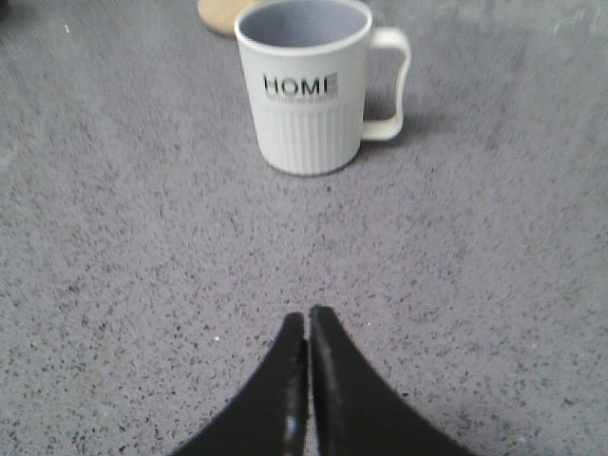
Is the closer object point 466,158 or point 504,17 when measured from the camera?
point 466,158

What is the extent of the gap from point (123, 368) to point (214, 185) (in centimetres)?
13.3

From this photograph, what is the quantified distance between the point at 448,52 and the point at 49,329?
1.237 ft

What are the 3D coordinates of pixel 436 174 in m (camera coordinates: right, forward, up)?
(0.087, 0.316, 0.030)

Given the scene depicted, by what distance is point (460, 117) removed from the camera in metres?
0.36

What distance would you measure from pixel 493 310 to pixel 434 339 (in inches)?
1.45

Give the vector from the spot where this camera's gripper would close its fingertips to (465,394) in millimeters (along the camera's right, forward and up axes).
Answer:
(71, 97, -49)

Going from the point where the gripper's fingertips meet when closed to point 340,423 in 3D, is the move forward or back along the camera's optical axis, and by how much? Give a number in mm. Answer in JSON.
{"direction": "back", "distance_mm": 48}

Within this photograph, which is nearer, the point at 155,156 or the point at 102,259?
the point at 102,259

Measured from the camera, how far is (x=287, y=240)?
283mm

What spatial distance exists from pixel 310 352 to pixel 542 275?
8.01 inches

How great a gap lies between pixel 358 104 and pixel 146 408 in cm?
20.7

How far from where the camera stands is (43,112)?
1.287ft

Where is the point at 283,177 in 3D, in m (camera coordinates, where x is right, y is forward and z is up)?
(-0.017, 0.323, 0.029)

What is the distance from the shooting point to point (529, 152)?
0.32m

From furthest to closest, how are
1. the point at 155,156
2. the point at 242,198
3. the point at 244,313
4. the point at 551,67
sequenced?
the point at 551,67, the point at 155,156, the point at 242,198, the point at 244,313

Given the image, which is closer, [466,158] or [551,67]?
[466,158]

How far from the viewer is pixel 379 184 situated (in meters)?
0.31

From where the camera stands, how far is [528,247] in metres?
0.27

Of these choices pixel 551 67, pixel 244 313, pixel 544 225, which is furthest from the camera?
pixel 551 67

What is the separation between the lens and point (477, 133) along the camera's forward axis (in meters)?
0.34

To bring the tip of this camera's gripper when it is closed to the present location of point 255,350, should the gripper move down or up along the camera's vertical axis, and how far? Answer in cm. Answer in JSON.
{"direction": "down", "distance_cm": 3.5}

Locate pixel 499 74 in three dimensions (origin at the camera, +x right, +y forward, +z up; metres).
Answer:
(0.159, 0.391, 0.120)

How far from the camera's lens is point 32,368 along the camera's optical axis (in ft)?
0.77

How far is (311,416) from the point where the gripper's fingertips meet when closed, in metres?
0.10

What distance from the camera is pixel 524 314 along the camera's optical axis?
24.0 centimetres

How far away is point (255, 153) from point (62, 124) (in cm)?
16.5
